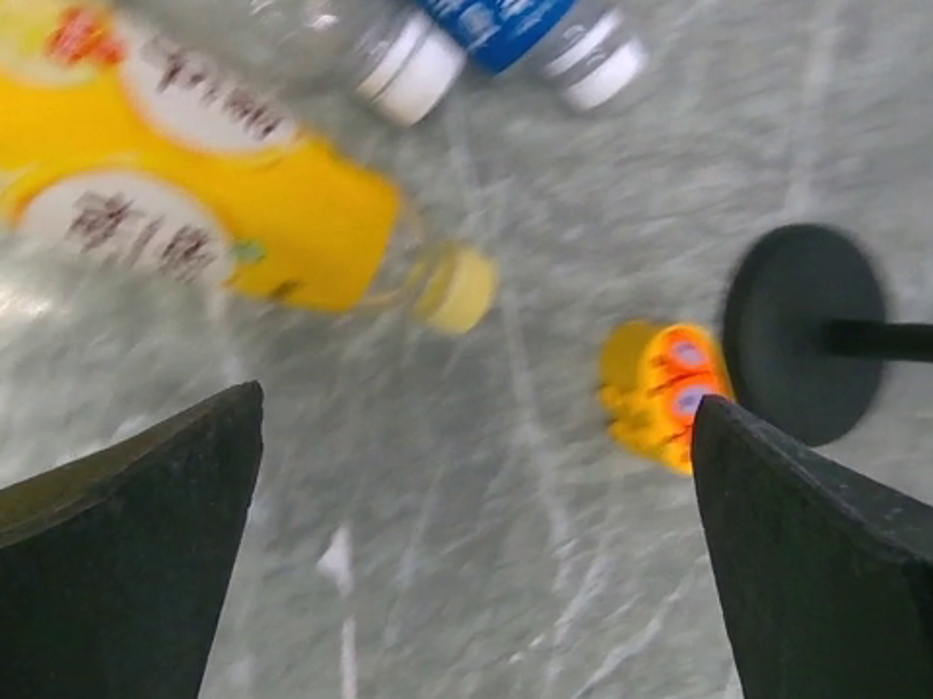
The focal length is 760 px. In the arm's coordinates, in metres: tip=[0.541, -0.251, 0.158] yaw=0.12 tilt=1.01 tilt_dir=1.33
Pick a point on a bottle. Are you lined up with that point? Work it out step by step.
Bottle: pixel (49, 115)
Where the gripper would land if it went straight down: (303, 375)
Offset right in the picture ~ -0.077 m
Offset up in the picture ~ 0.064 m
Picture right, in the arm's axes = (cos(yaw), sin(yaw)) = (cos(0.12), sin(0.12)) = (0.993, 0.120)
Picture up, in the arm's axes = (-sin(yaw), cos(yaw)) = (-0.120, 0.993)
Move = offset right * picture right + offset up * picture up = -0.077 * (0.993, 0.120) + 0.064 * (-0.120, 0.993) = (-0.084, 0.054) m
Target = tip + move = (0.541, -0.251) + (-0.084, 0.054) = (0.457, -0.197) m
Length of the move = sqrt((-0.084)**2 + 0.054**2) = 0.100 m
Lined up (within 0.02 m)? 0.100 >= 0.02, so no
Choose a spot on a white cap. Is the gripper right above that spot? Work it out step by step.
White cap: pixel (420, 66)
Where the gripper would land if it went straight down: (303, 375)
Offset right in the picture ~ 0.022 m
Offset up in the picture ~ 0.099 m
Picture right, in the arm's axes = (cos(yaw), sin(yaw)) = (cos(0.12), sin(0.12)) = (0.993, 0.120)
Picture up, in the arm's axes = (-sin(yaw), cos(yaw)) = (-0.120, 0.993)
Move = offset right * picture right + offset up * picture up = 0.022 * (0.993, 0.120) + 0.099 * (-0.120, 0.993) = (0.010, 0.101) m
Target = tip + move = (0.541, -0.251) + (0.010, 0.101) = (0.551, -0.150) m
Length of the move = sqrt(0.010**2 + 0.101**2) = 0.101 m
Lined up (within 0.02 m)? 0.101 >= 0.02, so no
